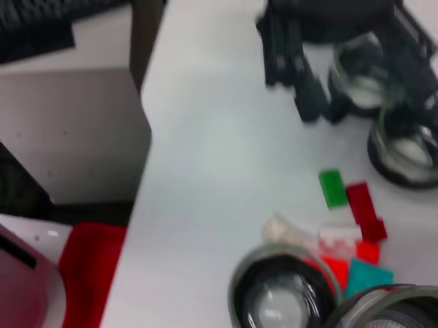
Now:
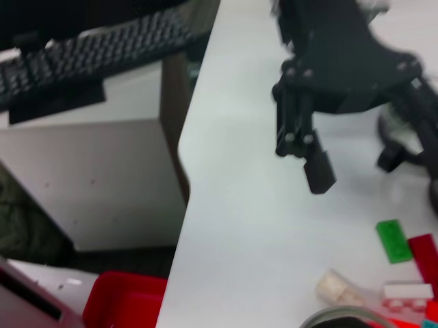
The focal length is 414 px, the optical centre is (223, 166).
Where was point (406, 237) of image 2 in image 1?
[344, 184]
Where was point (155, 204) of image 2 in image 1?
[129, 157]
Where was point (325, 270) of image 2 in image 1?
[271, 214]
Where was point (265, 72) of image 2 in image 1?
[229, 27]
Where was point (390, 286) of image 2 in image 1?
[325, 228]
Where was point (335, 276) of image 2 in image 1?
[279, 219]
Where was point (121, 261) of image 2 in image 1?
[97, 212]
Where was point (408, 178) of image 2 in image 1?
[353, 132]
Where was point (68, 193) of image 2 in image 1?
[41, 145]
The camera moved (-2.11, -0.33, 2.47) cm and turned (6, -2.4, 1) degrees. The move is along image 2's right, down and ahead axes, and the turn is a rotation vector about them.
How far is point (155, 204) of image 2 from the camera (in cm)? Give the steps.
Match in image 1: (129, 157)
Lens distortion: small
With the camera's turn undone = (129, 157) rotated by (-6, 2.4, -1) degrees = (147, 202)
Shift in x = 147 − 155 = -8 px, too small to triangulate
Depth ≈ 92.2 cm
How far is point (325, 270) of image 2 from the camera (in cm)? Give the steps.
Match in image 1: (271, 214)
Lens distortion: small
With the camera's turn undone = (271, 214) rotated by (-6, 2.4, -1) degrees = (291, 258)
Shift in x = 291 − 325 = -34 px
Pixels from centre = 291 − 223 = 68 px
Depth = (focal length × move right − pixels from centre × move ahead) ÷ shift = (414 × (-2.11) − 68 × 2.47) ÷ (-34) = (-873.54 − 167.96) ÷ (-34) = -1041.5 ÷ (-34) = 30.6 cm
